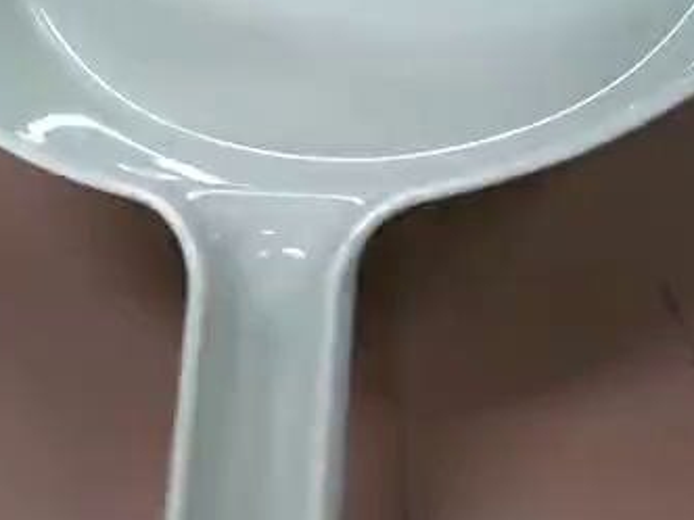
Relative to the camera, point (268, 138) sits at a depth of 20 centimeters.
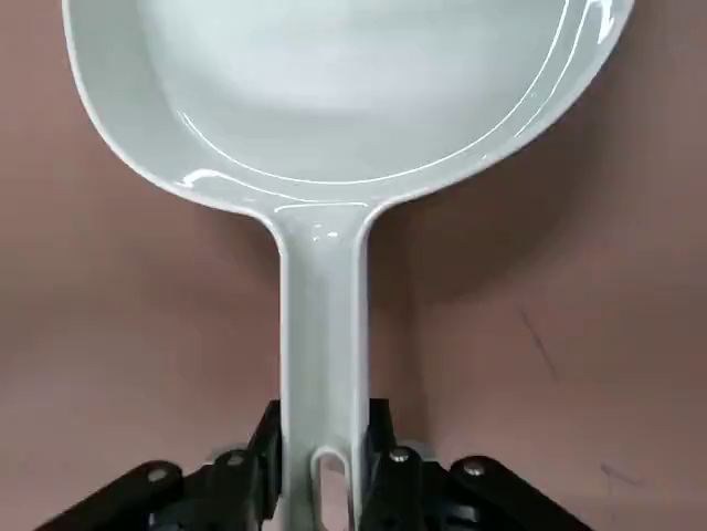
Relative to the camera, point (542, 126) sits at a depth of 14 centimeters.
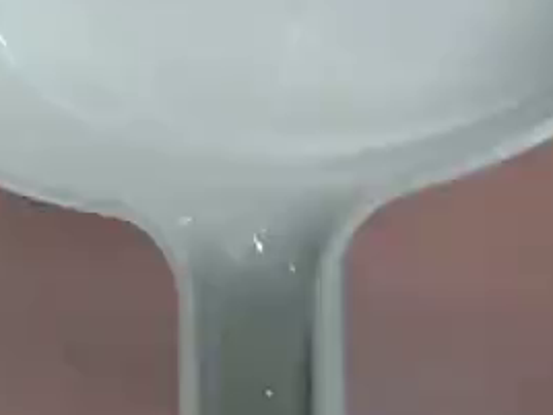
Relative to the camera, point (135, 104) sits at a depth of 21 centimeters.
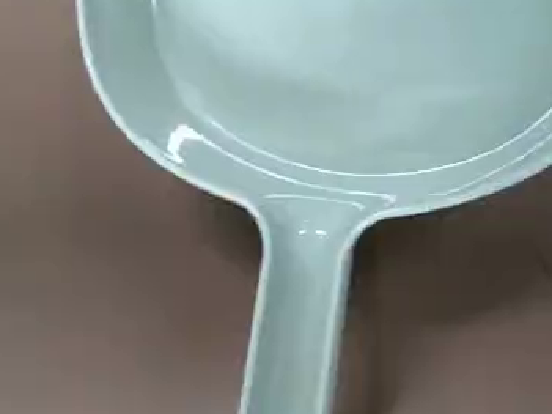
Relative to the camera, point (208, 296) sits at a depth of 28 centimeters.
